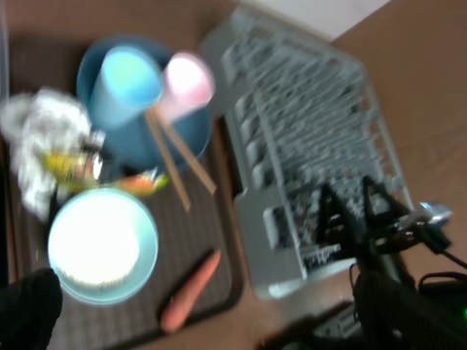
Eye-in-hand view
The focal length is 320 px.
From fingertips to the brown tray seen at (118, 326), what's the distance? A rough figure will do. Spell it out. Answer: Thirty-two centimetres
how far should the hand go to the side and up or down to be in front of the light blue plastic cup seen at (128, 83)
A rough figure will do. Spell it out. Answer: Ten centimetres to the left, zero centimetres up
How far vertically does the carrot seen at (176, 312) sit from the gripper's forward line, in the gripper's own frame? A rough figure will do. Spell it out. Answer: Twenty-five centimetres down
